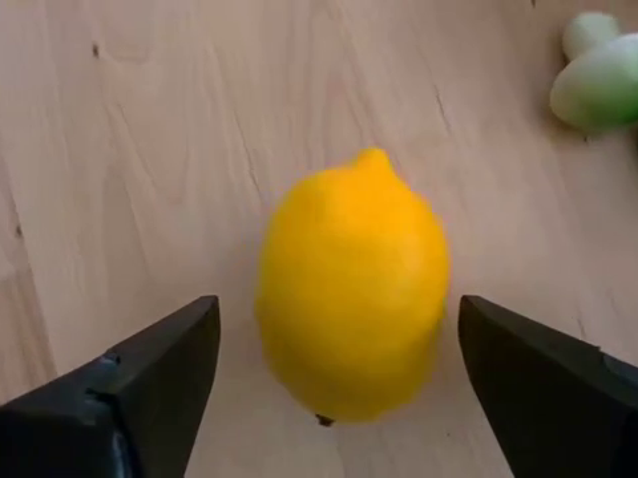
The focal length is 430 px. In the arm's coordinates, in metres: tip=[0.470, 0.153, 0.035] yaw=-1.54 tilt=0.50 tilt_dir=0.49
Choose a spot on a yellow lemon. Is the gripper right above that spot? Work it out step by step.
Yellow lemon: pixel (352, 284)
Where the gripper would land: (345, 313)
Offset right in the image ≈ 0.003 m
Offset up in the image ≈ 0.007 m
Image right, in the arm's axes = (cos(yaw), sin(yaw)) = (cos(-1.54), sin(-1.54)) = (0.031, -1.000)
Image up, in the arm's axes = (-sin(yaw), cos(yaw)) = (1.000, 0.031)
Move = offset right × image right + offset up × image up = 0.003 × (0.031, -1.000) + 0.007 × (1.000, 0.031) = (0.007, -0.003) m
Goal = tip + move = (0.470, 0.153) + (0.007, -0.003) = (0.477, 0.150) m
Length of the move = √(0.007² + (-0.003)²) = 0.008 m
Lined up (within 0.02 m)? 0.008 < 0.02, so yes
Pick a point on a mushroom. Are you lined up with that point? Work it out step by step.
Mushroom: pixel (618, 79)
Where the gripper would land: (345, 313)
Offset right in the image ≈ 0.069 m
Offset up in the image ≈ 0.060 m
Image right, in the arm's axes = (cos(yaw), sin(yaw)) = (cos(-1.54), sin(-1.54)) = (0.031, -1.000)
Image up, in the arm's axes = (-sin(yaw), cos(yaw)) = (1.000, 0.031)
Move = offset right × image right + offset up × image up = 0.069 × (0.031, -1.000) + 0.060 × (1.000, 0.031) = (0.062, -0.067) m
Goal = tip + move = (0.470, 0.153) + (0.062, -0.067) = (0.532, 0.086) m
Length of the move = √(0.062² + (-0.067)²) = 0.091 m
Lined up (within 0.02 m)? 0.091 ≥ 0.02, so no
